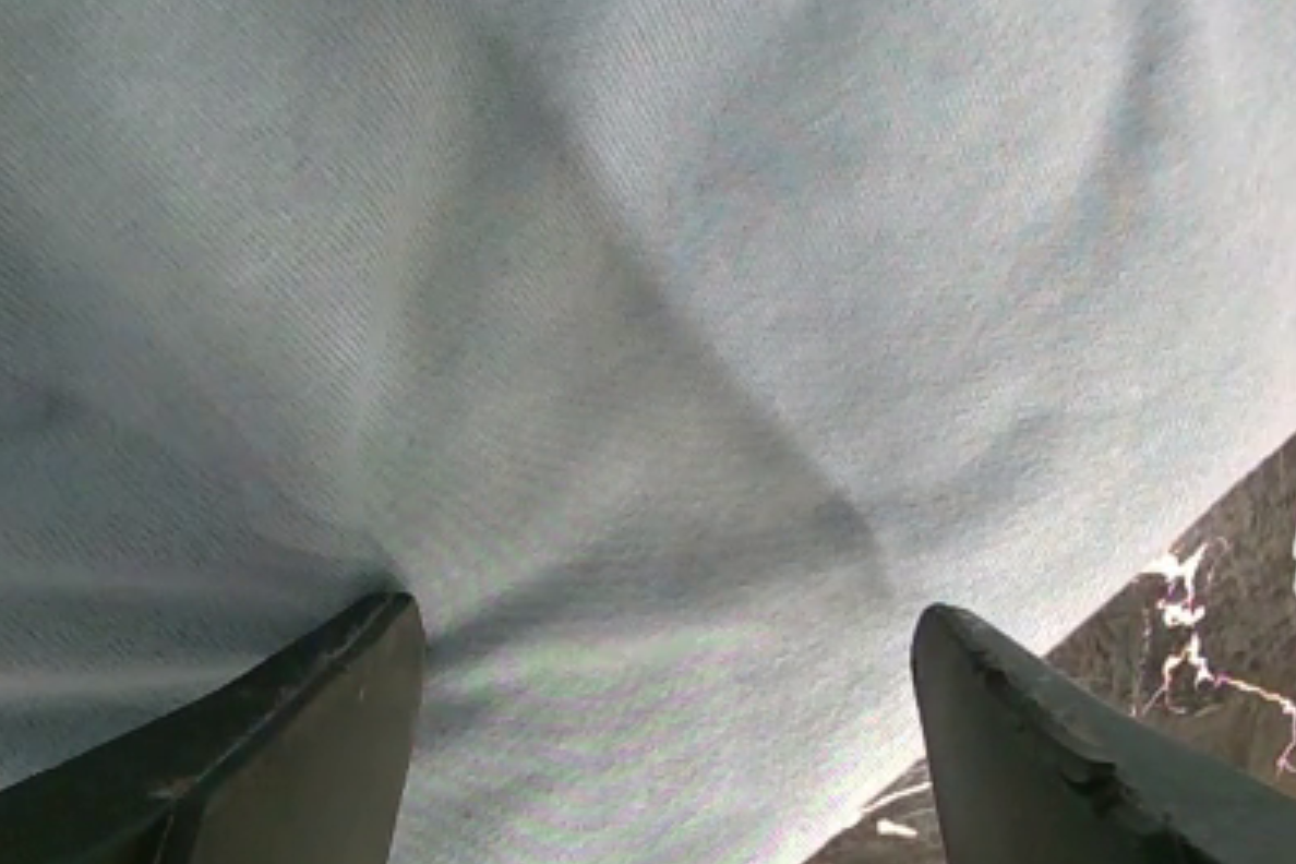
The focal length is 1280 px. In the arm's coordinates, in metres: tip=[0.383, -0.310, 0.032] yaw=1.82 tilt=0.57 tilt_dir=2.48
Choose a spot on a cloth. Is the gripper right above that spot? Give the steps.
Cloth: pixel (695, 175)
Going straight down, the gripper lands at: (647, 617)
Error right in the image ≈ 0.005 m
Error up in the image ≈ 0.052 m
Image right, in the arm's axes = (cos(yaw), sin(yaw)) = (cos(1.82), sin(1.82)) = (-0.247, 0.969)
Image up, in the arm's axes = (-sin(yaw), cos(yaw)) = (-0.969, -0.247)
Move = error right * image right + error up * image up = 0.005 * (-0.247, 0.969) + 0.052 * (-0.969, -0.247) = (-0.052, -0.008) m
Goal = tip + move = (0.383, -0.310) + (-0.052, -0.008) = (0.331, -0.318) m
Length of the move = sqrt((-0.052)^2 + (-0.008)^2) = 0.053 m
Lined up (within 0.02 m)? 0.053 >= 0.02, so no
